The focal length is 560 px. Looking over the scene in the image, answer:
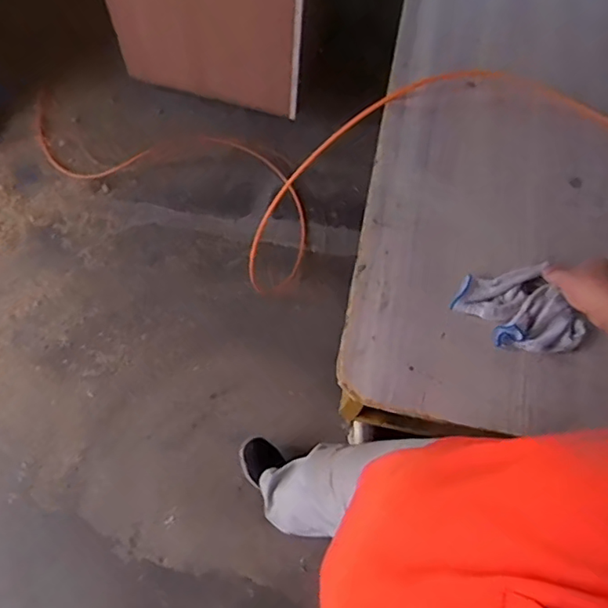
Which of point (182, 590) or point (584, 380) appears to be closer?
point (584, 380)

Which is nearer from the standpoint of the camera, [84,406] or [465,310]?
[465,310]

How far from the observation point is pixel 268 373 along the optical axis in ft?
5.53

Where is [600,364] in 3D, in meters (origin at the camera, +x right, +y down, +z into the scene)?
(0.467, 0.096, 0.882)

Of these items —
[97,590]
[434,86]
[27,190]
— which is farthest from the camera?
[27,190]

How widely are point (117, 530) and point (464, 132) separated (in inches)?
51.28

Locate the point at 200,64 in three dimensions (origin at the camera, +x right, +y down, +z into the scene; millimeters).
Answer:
(-344, -793, 1855)

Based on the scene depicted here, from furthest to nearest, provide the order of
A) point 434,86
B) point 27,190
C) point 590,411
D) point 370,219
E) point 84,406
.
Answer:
point 27,190 > point 84,406 > point 434,86 > point 370,219 > point 590,411

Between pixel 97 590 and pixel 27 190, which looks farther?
pixel 27 190

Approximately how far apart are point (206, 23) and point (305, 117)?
47.4 centimetres

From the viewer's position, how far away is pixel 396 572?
1.279 feet

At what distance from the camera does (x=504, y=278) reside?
36.44 inches

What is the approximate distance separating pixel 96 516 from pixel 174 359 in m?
0.47

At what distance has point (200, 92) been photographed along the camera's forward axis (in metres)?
1.95

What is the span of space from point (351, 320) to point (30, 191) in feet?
4.70

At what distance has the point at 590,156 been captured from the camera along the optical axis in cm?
109.8

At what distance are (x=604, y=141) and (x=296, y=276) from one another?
0.91 metres

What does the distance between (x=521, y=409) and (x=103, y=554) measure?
1.16 m

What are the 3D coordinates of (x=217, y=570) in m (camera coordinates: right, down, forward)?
(-0.226, 0.695, 1.462)

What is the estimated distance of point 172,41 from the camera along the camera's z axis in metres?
1.80

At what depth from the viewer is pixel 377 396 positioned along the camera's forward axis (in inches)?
34.45

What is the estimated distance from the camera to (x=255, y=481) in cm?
148.8

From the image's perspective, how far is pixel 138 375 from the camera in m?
1.64
